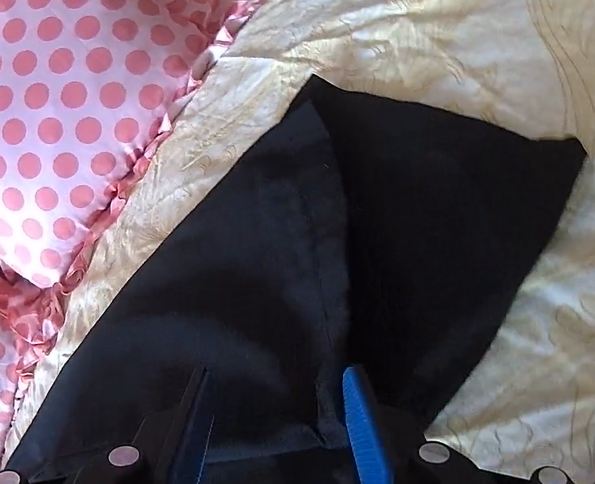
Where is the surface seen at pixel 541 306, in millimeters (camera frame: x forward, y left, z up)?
(111, -78, -19)

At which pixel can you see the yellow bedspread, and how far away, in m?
(577, 63), 0.130 m

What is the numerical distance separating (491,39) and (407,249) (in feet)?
0.39

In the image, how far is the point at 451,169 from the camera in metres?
0.15

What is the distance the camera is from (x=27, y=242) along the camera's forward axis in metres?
0.40

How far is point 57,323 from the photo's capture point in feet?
1.35

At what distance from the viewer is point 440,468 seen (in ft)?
0.22

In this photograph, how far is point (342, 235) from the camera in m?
0.16

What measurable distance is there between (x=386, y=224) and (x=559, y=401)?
9.1 cm

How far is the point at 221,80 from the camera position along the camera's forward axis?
0.36m

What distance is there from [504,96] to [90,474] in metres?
0.19

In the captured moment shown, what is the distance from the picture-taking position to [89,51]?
348 mm

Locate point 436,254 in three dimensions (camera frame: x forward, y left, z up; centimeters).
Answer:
(13.9, -4.9, -0.4)

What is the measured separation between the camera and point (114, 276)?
1.116 ft

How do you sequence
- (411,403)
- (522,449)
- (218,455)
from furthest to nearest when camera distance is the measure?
(218,455) > (411,403) > (522,449)

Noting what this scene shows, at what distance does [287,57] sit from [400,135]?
153 mm

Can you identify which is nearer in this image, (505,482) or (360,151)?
(505,482)

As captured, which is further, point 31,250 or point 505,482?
point 31,250

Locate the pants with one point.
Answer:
(346, 242)
